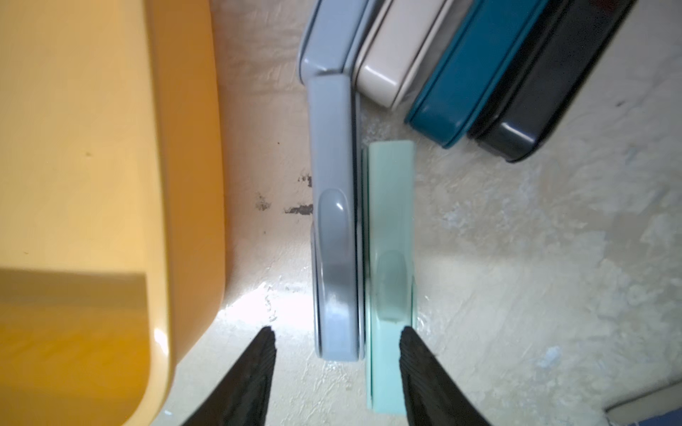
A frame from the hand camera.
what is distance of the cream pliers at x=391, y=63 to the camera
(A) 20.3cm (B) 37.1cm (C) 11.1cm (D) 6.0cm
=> C
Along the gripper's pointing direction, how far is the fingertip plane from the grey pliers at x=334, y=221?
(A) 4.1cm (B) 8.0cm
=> A
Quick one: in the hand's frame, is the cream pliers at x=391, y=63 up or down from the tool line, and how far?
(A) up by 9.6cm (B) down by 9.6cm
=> A
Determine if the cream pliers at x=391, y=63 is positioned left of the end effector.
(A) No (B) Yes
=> A
